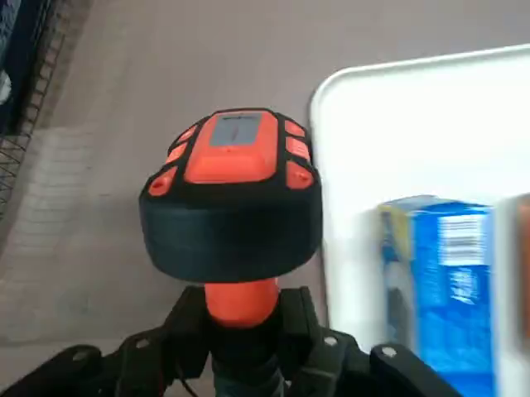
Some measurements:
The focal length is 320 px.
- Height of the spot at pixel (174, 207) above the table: 19 centimetres
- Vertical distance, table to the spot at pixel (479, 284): 6 centimetres
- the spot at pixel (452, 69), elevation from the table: 0 centimetres
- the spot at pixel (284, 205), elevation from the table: 19 centimetres
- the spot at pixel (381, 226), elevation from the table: 0 centimetres
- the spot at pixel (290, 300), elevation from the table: 15 centimetres
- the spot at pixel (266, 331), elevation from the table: 16 centimetres
